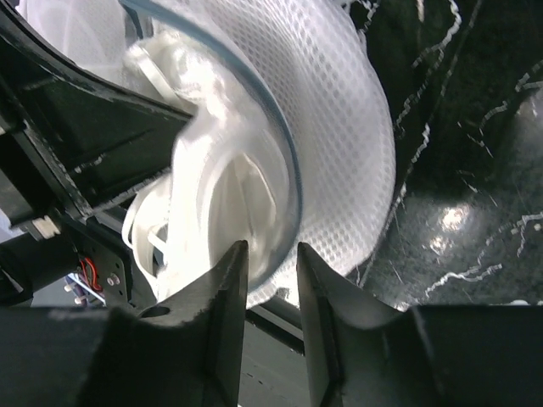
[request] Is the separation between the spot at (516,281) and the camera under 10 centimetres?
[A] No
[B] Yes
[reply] A
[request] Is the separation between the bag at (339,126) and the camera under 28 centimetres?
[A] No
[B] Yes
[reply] B
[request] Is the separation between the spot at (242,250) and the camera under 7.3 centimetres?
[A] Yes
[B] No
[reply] B
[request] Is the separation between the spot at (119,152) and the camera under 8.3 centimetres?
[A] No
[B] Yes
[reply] A
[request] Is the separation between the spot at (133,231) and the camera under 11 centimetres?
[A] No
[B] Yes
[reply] A
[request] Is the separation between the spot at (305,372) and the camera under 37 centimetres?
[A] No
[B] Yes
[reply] B
